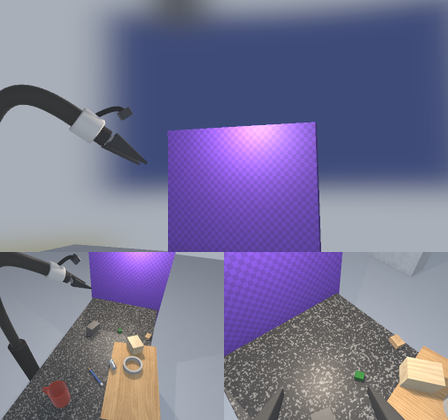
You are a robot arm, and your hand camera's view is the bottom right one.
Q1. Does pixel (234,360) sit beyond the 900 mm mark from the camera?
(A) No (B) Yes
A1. (A) No

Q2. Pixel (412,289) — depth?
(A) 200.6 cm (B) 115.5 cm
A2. (A) 200.6 cm

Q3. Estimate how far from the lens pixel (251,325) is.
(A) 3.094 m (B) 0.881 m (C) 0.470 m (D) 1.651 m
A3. (C) 0.470 m

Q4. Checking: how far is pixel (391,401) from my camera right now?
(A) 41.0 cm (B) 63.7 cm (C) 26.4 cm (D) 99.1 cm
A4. (A) 41.0 cm

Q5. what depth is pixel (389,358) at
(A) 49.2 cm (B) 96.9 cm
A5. (A) 49.2 cm

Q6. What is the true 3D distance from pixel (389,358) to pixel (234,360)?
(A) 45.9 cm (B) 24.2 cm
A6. (A) 45.9 cm

